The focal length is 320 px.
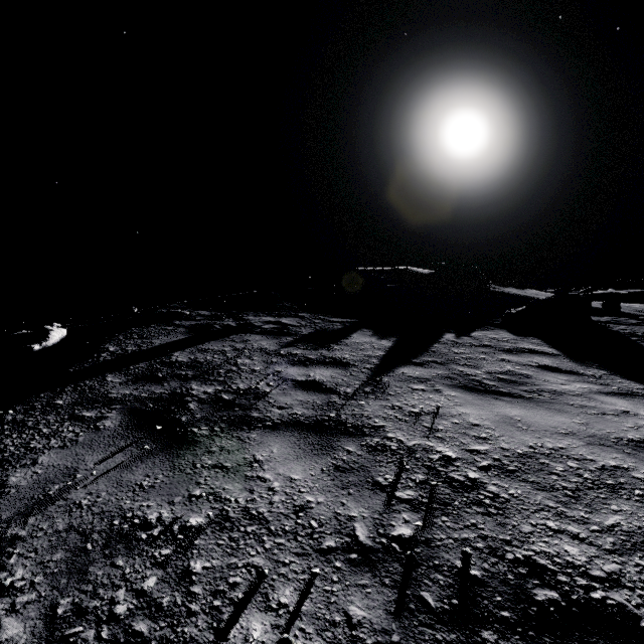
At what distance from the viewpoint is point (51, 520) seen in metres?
2.09

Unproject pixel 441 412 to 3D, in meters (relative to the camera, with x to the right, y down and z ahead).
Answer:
(1.36, 1.02, 3.66)

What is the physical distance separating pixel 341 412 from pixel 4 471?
3.02 meters

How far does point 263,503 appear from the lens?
224 cm

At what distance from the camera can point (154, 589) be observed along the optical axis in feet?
5.35

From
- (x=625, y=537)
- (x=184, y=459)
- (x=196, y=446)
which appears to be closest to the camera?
(x=625, y=537)

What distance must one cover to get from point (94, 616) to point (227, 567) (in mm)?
611

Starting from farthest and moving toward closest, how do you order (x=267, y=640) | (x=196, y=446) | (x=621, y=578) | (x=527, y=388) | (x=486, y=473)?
(x=527, y=388) → (x=196, y=446) → (x=486, y=473) → (x=621, y=578) → (x=267, y=640)

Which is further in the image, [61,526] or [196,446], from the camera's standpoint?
[196,446]

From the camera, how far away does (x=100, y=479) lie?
2.49m

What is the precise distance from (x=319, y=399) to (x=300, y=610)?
8.44ft

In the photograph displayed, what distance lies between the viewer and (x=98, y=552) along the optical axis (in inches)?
72.7

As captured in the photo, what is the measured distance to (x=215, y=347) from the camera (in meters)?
6.18

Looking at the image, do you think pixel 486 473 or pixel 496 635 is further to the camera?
pixel 486 473

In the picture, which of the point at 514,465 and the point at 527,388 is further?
the point at 527,388

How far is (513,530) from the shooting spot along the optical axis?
6.53 feet

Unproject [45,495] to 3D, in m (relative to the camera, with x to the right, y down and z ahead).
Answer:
(-1.99, 1.25, 2.32)

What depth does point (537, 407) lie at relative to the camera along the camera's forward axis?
3805 millimetres

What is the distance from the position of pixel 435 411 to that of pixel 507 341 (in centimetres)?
462

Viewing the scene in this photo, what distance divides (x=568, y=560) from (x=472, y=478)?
75cm

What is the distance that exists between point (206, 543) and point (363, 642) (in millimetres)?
1003

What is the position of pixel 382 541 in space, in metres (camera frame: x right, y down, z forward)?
(0.36, 1.31, 1.92)

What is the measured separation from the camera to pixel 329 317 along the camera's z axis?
31.2 feet
